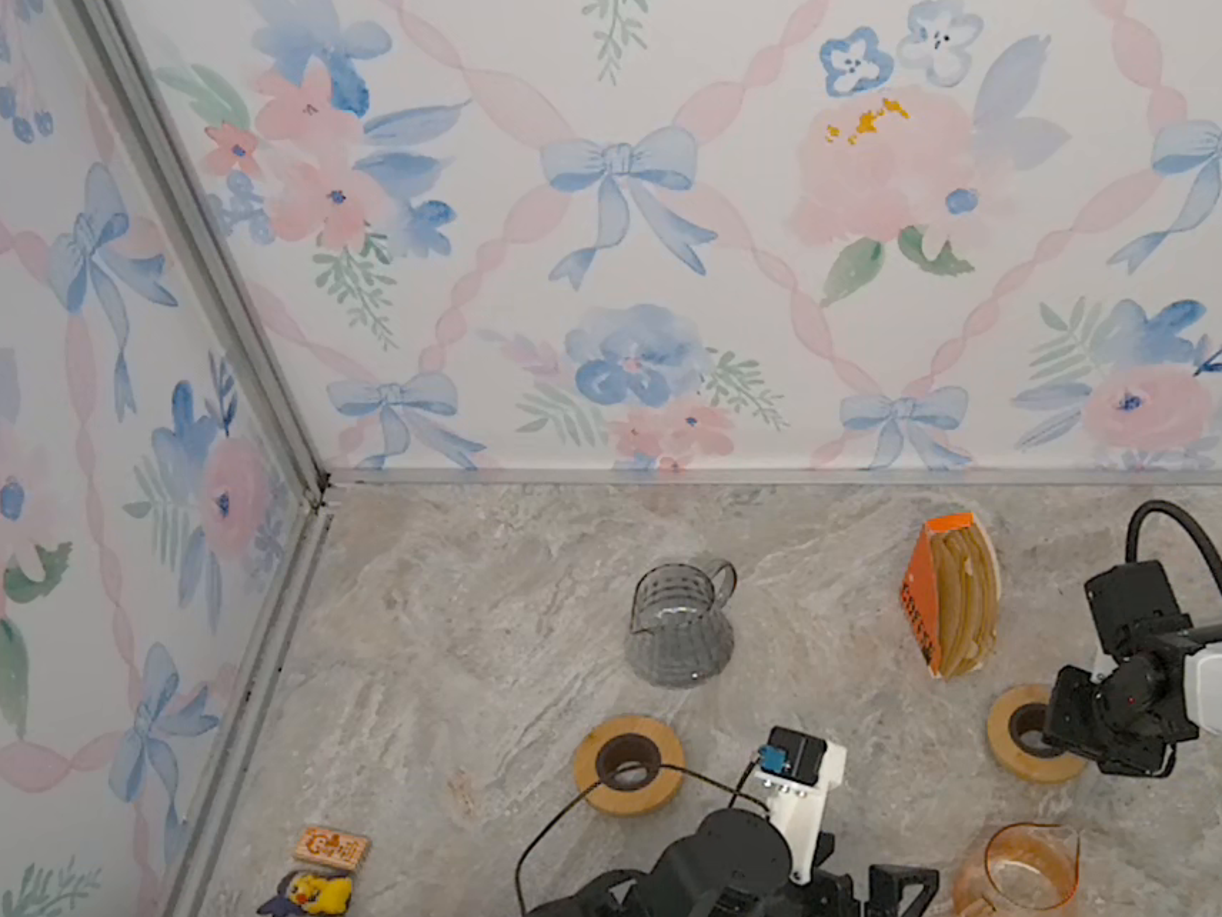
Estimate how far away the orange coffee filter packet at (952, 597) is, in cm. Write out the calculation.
Actual size ≈ 17.0 cm
Edge pixels: (952, 512), (952, 682)
Apparent size = 682 - 512 = 170 px
Focal length ≈ 1070 px
Distance = focal length * actual size / apparent size = 1070 * 17.0 / 170 = 107.0 cm
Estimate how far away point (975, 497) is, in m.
1.237
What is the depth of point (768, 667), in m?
1.078
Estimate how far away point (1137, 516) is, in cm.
88.1
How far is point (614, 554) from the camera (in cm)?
117.6
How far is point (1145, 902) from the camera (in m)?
0.928
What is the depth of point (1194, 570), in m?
1.172
